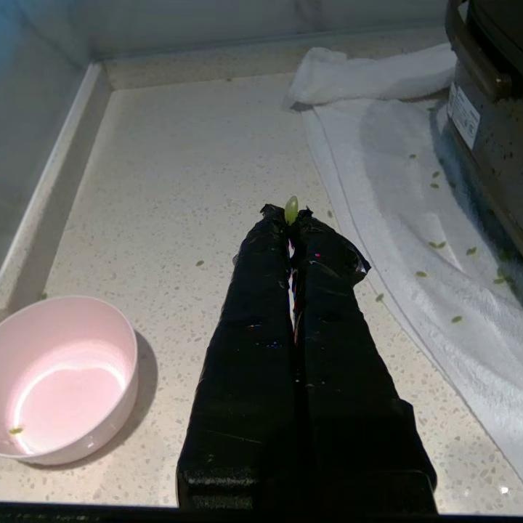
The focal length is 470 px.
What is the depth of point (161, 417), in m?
0.327
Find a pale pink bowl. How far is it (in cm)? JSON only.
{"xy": [46, 391], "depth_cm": 34.5}
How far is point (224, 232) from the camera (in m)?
0.436
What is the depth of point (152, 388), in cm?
34.1
